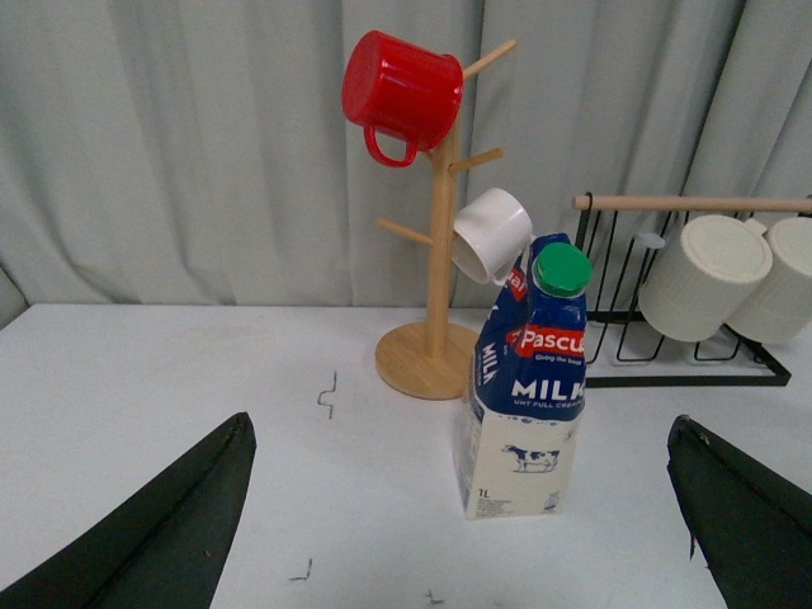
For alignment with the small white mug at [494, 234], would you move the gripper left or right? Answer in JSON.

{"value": "right"}

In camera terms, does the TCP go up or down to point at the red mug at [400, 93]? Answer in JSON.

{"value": "up"}

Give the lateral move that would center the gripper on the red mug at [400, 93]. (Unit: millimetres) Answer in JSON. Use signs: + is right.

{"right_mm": -12}

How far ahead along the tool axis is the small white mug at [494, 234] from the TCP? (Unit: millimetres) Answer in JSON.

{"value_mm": 364}

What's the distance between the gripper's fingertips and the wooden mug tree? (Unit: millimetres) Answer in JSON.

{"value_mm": 373}

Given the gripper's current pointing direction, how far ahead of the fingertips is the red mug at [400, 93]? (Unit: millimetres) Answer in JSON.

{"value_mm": 308}

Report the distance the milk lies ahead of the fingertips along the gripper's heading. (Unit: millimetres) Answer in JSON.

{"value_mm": 165}

